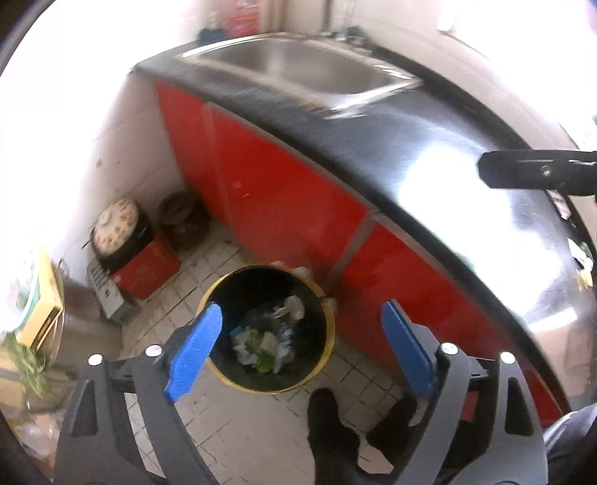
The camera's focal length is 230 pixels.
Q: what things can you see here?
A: sink, dark counter, red cabinets, round bin with trash, tiled floor, gripper fingers, someone's feet
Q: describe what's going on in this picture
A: a gripper with blue-tipped fingers is held over a kitchen floor, with a round bin holding some trash beside red cabinets under a dark counter and metal sink.
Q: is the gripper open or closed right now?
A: the gripper is open.
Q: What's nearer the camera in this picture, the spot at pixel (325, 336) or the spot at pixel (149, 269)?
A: spot at pixel (325, 336)
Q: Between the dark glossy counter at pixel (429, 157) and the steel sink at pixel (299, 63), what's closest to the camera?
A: dark glossy counter
